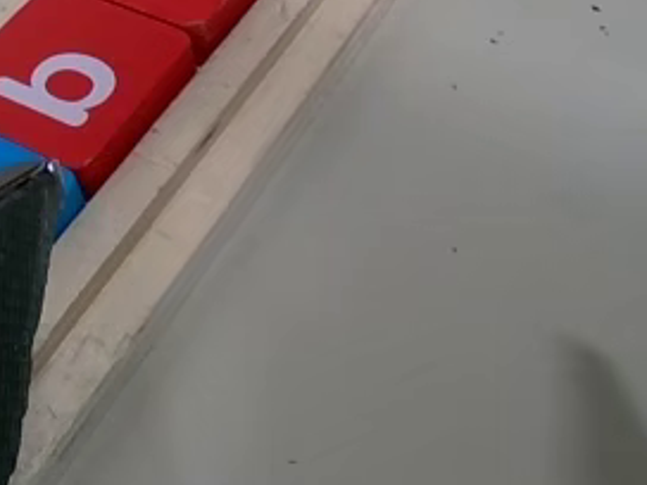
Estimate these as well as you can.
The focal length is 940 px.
(1) Estimate depth: the spot at pixel 381,336. (Unit: centimeters)
Solution: 13.2
(2) Can you measure the spot at pixel 486,402 to the spot at pixel 391,34 in centimeters?
Solution: 6.8
(3) How far is it from the spot at pixel 479,395 over to the spot at pixel 381,336 in centimeters?
Solution: 1.5
(4) What's the depth to the spot at pixel 391,34 in centimeters?
Solution: 16.3
(5) Estimate depth: the spot at pixel 486,402. (Unit: centimeters)
Solution: 12.7
(6) Which of these is closer to the viewer: the spot at pixel 479,395 or the spot at pixel 434,160?
Solution: spot at pixel 479,395
(7) Range to the spot at pixel 181,70 in centimeters?
Solution: 14.6
(8) What's the z-distance of the spot at pixel 555,317 from the camera in centimeters?
Solution: 13.3
